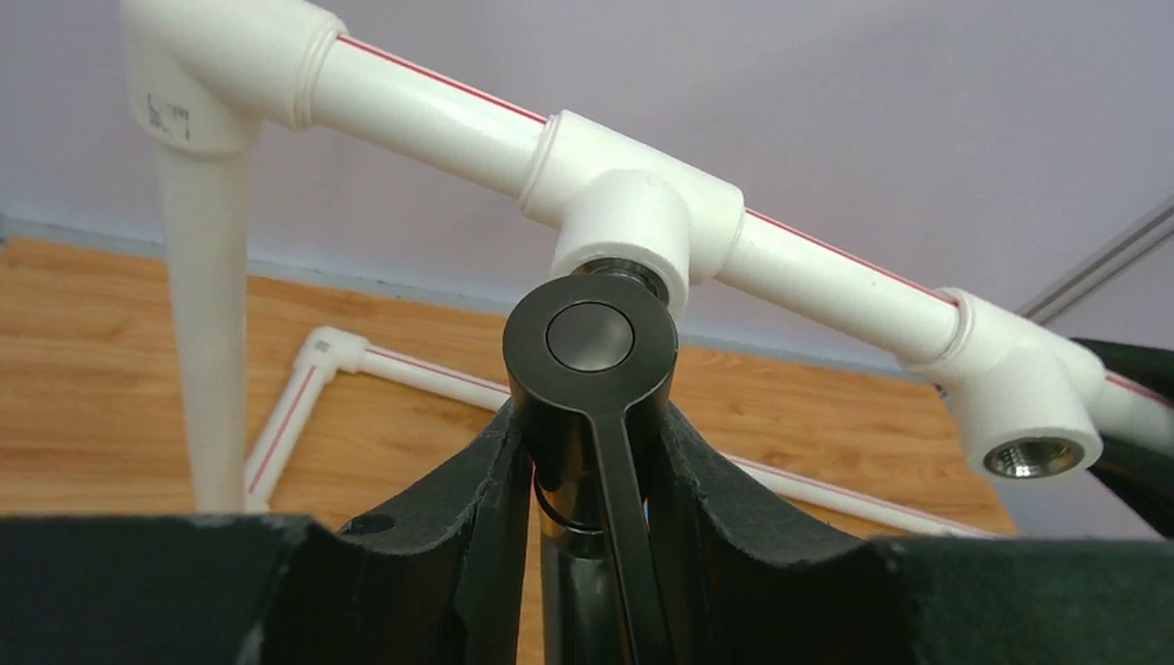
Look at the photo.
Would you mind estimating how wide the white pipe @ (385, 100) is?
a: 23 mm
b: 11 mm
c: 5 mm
a

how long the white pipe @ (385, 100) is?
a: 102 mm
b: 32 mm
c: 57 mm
c

